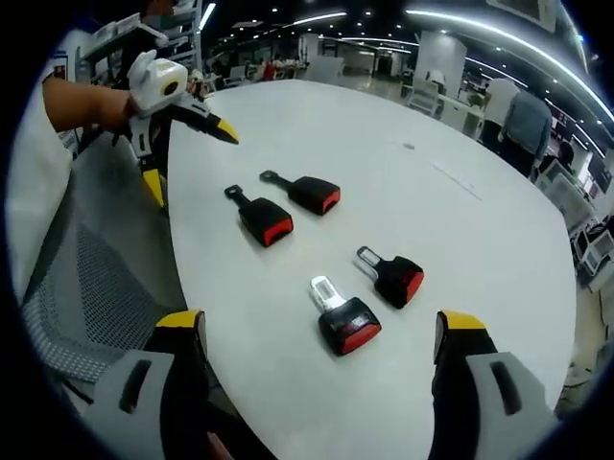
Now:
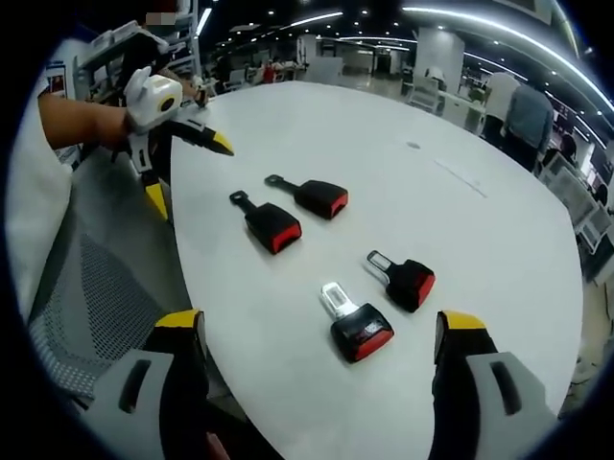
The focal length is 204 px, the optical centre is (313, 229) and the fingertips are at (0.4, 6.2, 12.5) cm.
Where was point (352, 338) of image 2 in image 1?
[339, 331]
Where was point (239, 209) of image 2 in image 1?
[233, 203]
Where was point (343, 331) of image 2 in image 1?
[331, 323]
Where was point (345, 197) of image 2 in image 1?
[338, 194]
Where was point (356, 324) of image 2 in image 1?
[343, 317]
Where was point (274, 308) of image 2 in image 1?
[264, 300]
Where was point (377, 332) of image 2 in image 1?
[364, 325]
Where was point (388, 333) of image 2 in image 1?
[375, 327]
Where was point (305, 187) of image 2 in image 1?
[298, 183]
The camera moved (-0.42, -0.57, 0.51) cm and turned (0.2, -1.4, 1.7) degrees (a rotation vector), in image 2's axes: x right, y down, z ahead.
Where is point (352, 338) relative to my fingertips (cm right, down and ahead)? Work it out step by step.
Match in image 1: (339, 331)
Lens distortion: too large to triangulate
Estimated depth ≈ 16.2 cm
Right of the camera ≈ 3.6 cm
Down from the camera ≈ 9.8 cm
From the fingertips = (right, down, depth) − fingertips = (3.6, 9.8, 16.2) − (0.4, 6.2, 12.5) = (3.2, 3.6, 3.7) cm
Would the fingertips close on that exact spot? no
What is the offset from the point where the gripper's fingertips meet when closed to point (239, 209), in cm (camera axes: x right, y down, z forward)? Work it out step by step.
Match in image 1: (233, 203)
Lens distortion: small
With the camera's turn undone = (233, 203) rotated by (-0.2, 1.4, -1.7) degrees = (238, 206)
Shift in y = 206 − 209 = -3 px, too small to triangulate
Estimated depth ≈ 31.6 cm
Right of the camera ≈ -12.0 cm
Down from the camera ≈ -3.4 cm
From the fingertips = (right, down, depth) − fingertips = (-12.0, -3.4, 31.6) − (0.4, 6.2, 12.5) = (-12.4, -9.6, 19.1) cm
Would the fingertips close on that exact spot? no
